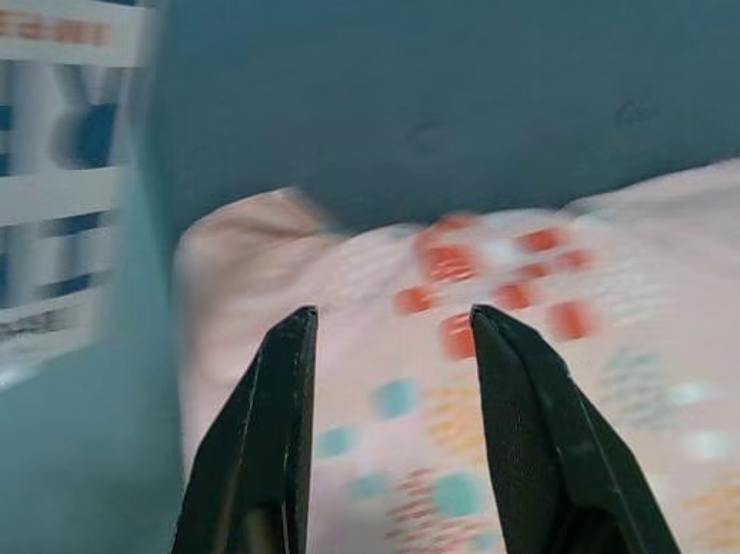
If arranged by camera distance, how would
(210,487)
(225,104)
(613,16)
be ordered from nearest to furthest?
(210,487) < (225,104) < (613,16)

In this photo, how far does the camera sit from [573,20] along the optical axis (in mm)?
467

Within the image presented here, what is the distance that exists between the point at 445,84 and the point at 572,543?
0.422m

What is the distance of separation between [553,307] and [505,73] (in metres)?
0.193

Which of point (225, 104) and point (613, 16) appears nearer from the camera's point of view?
point (225, 104)

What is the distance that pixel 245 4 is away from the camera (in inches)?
14.44

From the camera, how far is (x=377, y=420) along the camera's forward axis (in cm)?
37.8

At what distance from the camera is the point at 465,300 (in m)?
0.415

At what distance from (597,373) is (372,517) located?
0.178 m

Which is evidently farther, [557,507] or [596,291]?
[596,291]

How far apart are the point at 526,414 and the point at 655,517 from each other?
0.021 metres

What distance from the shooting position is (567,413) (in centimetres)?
8.2

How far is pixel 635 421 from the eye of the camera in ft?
1.283

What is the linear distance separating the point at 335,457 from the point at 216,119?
0.243 meters

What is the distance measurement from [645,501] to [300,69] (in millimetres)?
383

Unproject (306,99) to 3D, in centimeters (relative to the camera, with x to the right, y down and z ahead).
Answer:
(-4.7, -13.0, 41.5)

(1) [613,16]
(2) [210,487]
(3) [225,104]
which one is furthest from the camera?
(1) [613,16]

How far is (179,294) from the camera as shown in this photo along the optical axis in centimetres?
43.6

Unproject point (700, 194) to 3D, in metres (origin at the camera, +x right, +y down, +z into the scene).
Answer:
(0.312, -0.078, 0.559)

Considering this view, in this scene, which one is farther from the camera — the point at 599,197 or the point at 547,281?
the point at 599,197

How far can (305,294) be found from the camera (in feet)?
1.359

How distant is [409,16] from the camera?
0.415 metres

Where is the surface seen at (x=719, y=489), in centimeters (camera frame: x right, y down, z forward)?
(22.2, 13.5, 38.6)
